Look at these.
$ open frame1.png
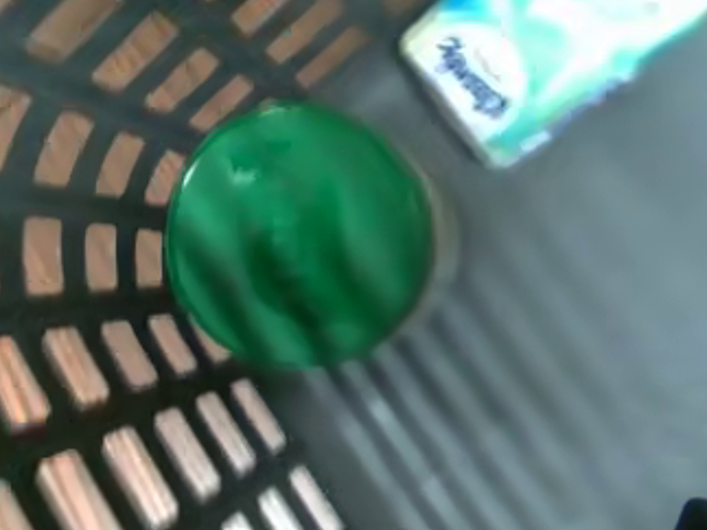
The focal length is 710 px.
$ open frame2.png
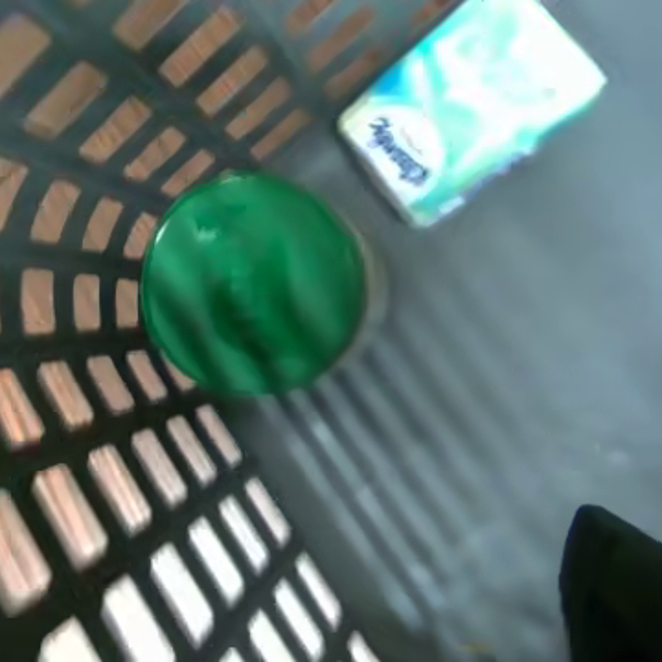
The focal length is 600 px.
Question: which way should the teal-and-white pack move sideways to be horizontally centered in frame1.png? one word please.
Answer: Left

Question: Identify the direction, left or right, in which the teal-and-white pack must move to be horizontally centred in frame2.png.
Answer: Left

